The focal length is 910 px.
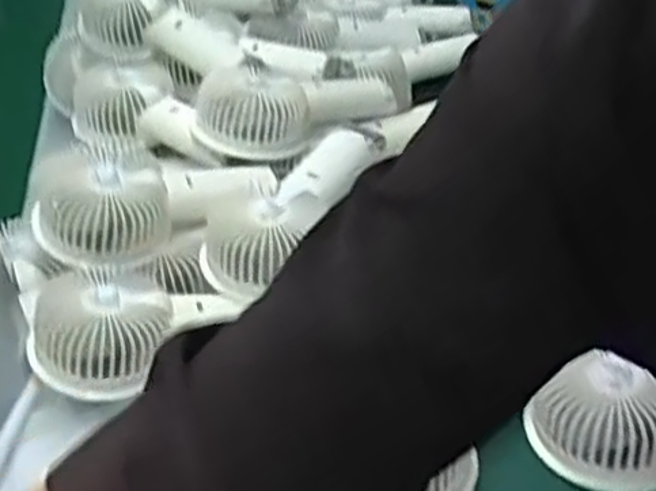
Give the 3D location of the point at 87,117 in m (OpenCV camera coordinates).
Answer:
(-0.185, -0.099, 0.698)

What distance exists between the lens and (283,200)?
574 millimetres

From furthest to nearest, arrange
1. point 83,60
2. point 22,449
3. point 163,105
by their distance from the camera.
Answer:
point 83,60, point 163,105, point 22,449

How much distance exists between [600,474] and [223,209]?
271 mm

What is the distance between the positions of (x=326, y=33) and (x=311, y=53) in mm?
46

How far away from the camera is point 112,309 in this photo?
0.53m

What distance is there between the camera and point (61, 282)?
0.55 metres

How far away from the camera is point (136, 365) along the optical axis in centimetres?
52.8

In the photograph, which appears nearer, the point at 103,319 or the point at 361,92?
the point at 103,319

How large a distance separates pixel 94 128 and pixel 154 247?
0.17 metres

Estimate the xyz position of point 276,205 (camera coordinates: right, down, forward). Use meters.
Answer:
(-0.032, -0.025, 0.570)

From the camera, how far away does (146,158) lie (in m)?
0.70

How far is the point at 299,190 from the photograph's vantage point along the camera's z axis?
0.58 meters

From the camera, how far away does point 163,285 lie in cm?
58.1

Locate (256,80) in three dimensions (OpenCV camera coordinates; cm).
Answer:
(-5.3, -12.1, 66.7)

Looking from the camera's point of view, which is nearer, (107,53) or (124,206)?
(124,206)

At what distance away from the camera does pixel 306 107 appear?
0.66m

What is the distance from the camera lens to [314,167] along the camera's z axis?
24.06 inches

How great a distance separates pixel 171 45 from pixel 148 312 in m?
0.27

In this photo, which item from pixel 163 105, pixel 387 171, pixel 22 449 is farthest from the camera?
pixel 163 105

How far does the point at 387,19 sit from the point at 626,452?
19.14 inches

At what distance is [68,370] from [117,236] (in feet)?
0.30

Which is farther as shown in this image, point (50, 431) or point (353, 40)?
point (353, 40)
